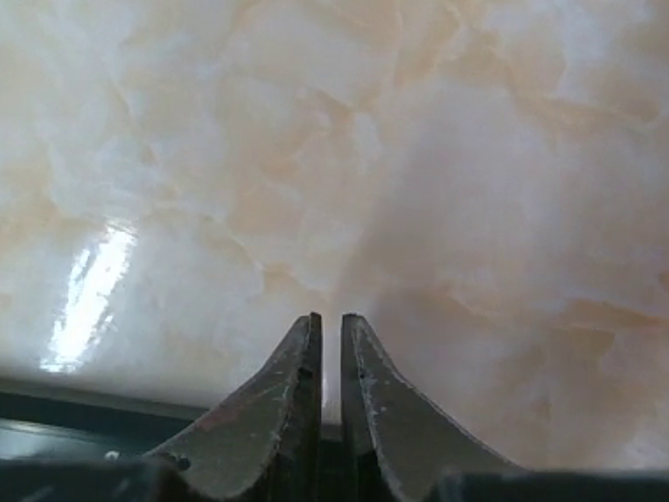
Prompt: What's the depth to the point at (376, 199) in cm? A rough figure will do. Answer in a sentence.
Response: It's 17 centimetres away.

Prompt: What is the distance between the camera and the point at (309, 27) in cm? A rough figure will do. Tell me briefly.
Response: Approximately 17 centimetres.

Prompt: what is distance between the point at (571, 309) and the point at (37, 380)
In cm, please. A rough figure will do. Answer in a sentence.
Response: It's about 14 centimetres.

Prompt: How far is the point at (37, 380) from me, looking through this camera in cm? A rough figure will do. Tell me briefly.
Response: Around 18 centimetres.

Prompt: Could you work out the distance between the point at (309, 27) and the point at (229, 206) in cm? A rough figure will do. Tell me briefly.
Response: Around 5 centimetres.

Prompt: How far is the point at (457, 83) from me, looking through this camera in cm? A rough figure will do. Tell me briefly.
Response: 17 centimetres, roughly.

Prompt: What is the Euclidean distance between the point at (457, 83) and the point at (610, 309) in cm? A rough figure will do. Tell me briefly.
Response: Roughly 7 centimetres in a straight line.

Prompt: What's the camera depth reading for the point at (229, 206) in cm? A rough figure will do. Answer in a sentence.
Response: The camera is 17 centimetres from the point at (229, 206).

